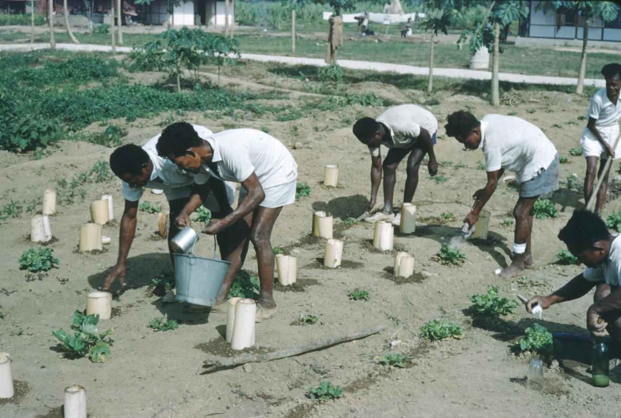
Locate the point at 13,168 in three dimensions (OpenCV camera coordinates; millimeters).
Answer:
(-4031, -547, 9133)

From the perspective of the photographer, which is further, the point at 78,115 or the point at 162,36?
the point at 162,36

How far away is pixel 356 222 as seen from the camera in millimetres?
7973

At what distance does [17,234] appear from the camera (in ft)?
24.0

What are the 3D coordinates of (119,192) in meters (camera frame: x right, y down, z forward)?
(-2.47, -0.21, 8.71)

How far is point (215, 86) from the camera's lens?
635 inches

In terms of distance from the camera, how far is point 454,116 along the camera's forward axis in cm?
610

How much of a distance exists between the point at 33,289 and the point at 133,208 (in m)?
1.44

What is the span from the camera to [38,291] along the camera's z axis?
227 inches

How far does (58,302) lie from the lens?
18.5 ft

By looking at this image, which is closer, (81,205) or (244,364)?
(244,364)

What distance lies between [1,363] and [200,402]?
1.18 metres

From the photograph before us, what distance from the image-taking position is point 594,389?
4.32 meters

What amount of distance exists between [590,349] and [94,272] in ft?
13.9

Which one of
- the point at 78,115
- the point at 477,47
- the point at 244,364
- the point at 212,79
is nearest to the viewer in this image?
the point at 244,364

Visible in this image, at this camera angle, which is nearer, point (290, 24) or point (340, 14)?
point (340, 14)

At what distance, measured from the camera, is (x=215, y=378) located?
437cm

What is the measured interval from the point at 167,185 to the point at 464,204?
4.75m

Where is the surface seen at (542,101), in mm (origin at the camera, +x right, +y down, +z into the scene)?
(5129, -2367, 14867)

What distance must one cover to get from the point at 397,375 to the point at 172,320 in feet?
5.65

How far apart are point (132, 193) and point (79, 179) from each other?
4252 millimetres

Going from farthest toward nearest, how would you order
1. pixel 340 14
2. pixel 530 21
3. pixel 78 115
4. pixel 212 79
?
pixel 530 21, pixel 340 14, pixel 212 79, pixel 78 115

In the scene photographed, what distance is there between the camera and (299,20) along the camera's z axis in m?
44.9
